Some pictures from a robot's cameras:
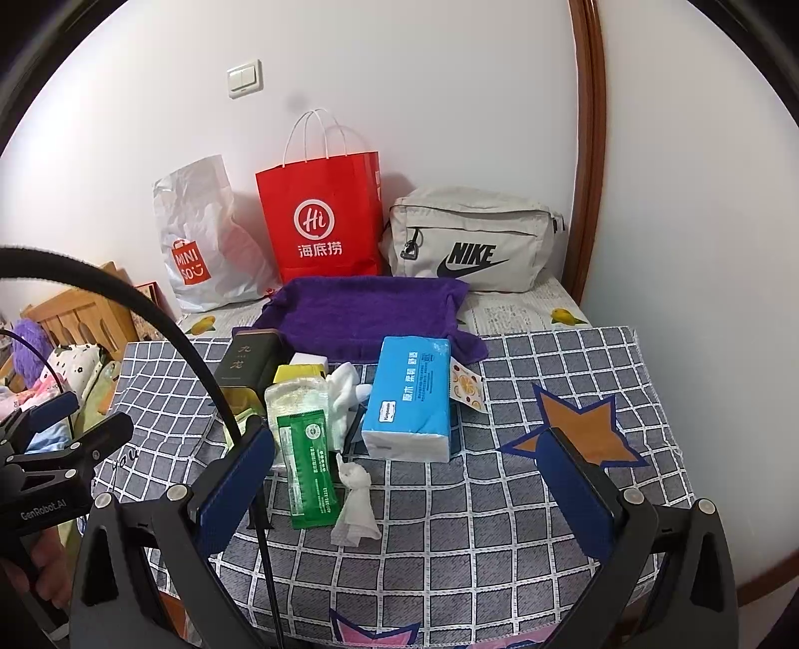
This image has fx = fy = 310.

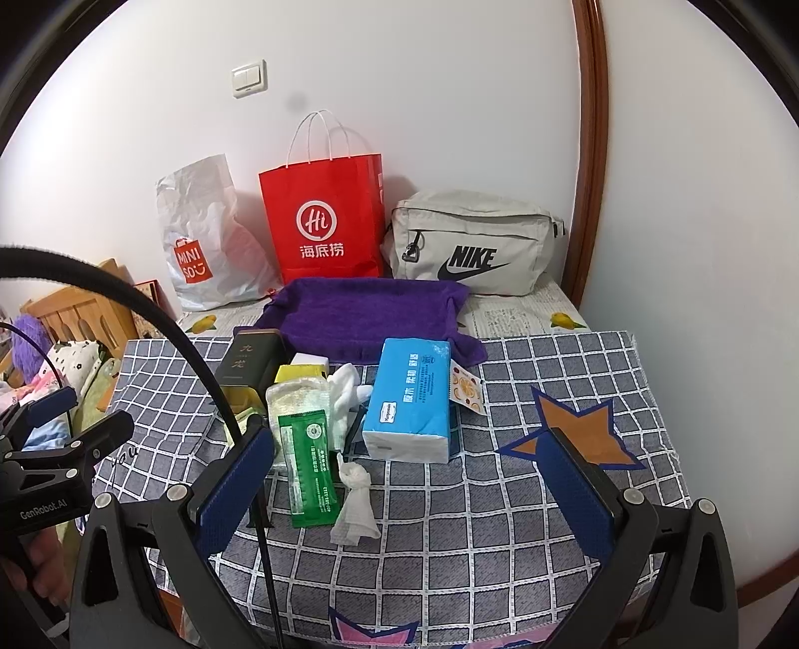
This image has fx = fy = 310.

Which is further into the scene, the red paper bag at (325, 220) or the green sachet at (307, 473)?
the red paper bag

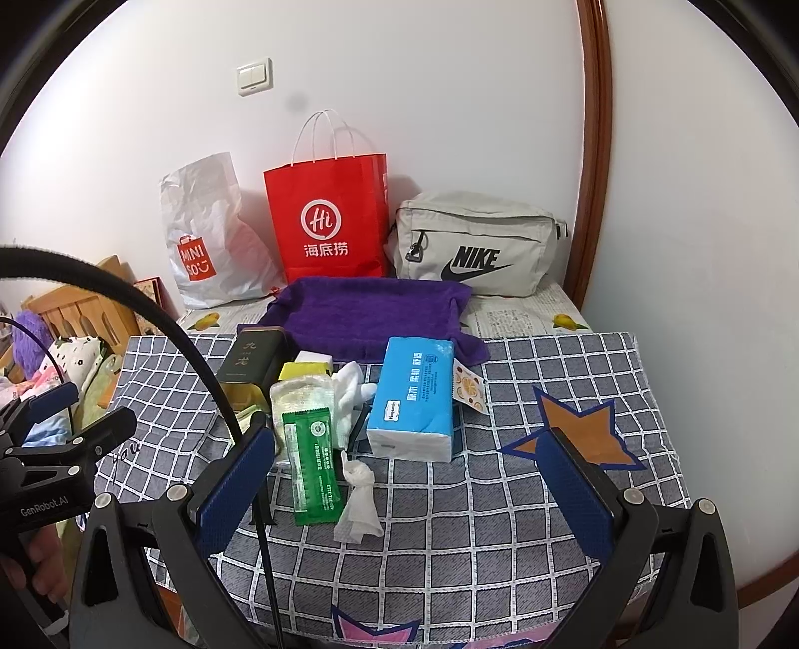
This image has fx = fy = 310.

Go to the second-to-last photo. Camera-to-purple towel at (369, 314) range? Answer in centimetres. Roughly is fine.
56 cm

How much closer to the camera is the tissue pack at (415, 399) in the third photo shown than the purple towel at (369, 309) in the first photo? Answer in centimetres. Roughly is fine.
24 cm

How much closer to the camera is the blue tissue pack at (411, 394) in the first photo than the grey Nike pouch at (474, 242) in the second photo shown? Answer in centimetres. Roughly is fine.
24 cm

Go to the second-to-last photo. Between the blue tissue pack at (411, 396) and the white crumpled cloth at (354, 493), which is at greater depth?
the blue tissue pack

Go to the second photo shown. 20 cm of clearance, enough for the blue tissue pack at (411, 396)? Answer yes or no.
yes

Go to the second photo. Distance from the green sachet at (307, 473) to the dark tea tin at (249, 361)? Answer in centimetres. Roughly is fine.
18 cm

